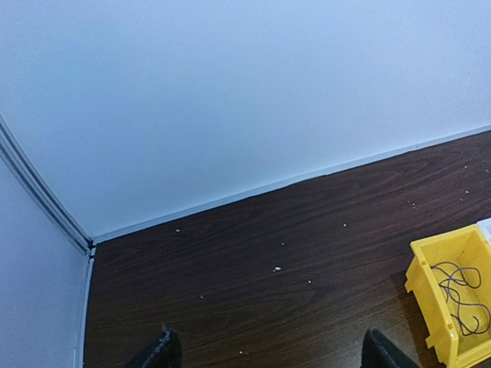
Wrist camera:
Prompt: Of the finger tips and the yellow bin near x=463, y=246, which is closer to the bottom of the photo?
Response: The finger tips

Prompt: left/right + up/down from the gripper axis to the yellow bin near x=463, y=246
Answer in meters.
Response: 0.291 meters right and 0.112 meters down

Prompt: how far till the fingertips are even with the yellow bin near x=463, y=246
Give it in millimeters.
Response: Roughly 223 millimeters

